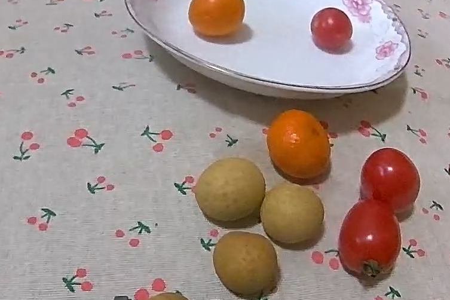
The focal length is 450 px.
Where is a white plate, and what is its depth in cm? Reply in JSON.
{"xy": [273, 57], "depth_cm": 26.4}
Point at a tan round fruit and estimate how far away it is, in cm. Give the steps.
Location: (293, 210)
Endpoints: (286, 243), (297, 185)
Size in pixels = √((297 - 286)² + (243 - 185)²) = 59 px
Physical size ≈ 2.6 cm
Distance = focal length · physical size / size in pixels = 450 · 2.6 / 59 = 19.8 cm
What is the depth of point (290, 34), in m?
0.281
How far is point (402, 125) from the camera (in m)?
0.246
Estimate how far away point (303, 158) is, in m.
0.204
